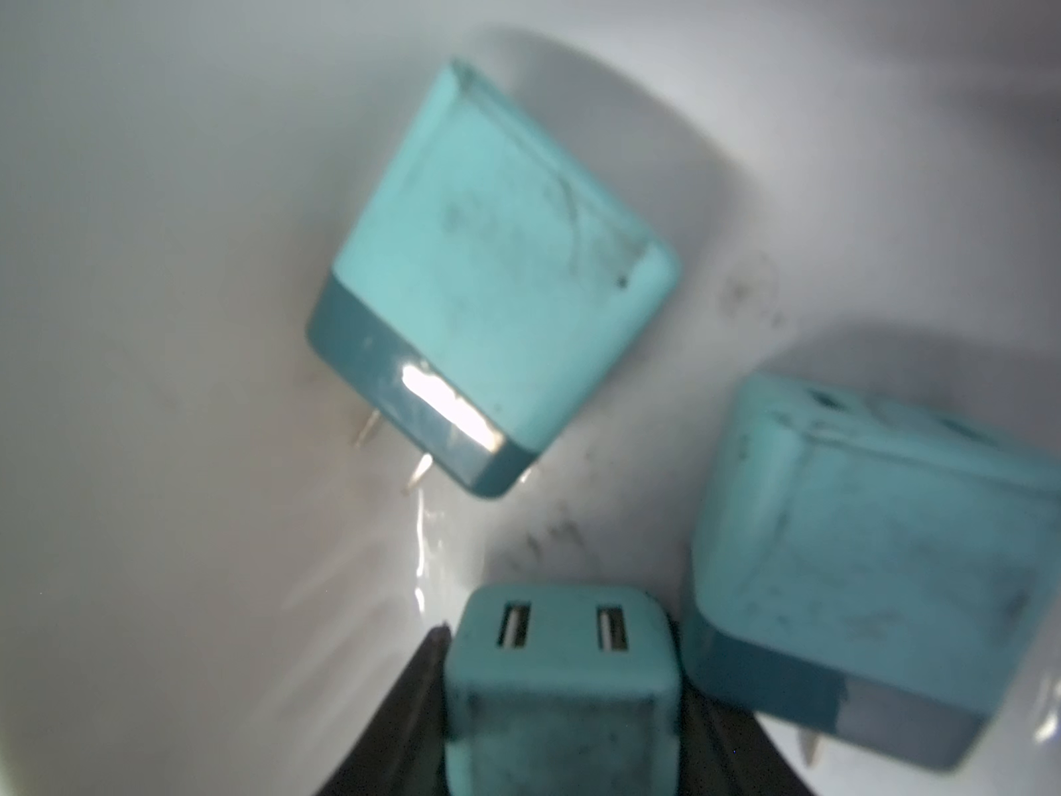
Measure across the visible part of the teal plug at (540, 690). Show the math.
Physical span ≈ 3.6 cm
Edges: (445, 690), (680, 690)
Span in the image = 680 - 445 = 235 px
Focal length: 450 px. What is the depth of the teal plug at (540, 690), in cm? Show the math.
Distance from the camera = focal length · physical span / span in the image = 450 · 3.6 / 235 = 6.9 cm
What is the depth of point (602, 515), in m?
0.095
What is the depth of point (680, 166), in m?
0.069
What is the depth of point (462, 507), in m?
0.104
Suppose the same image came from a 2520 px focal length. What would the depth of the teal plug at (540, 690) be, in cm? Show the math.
Distance from the camera = focal length · physical span / span in the image = 2520 · 3.6 / 235 = 38.6 cm
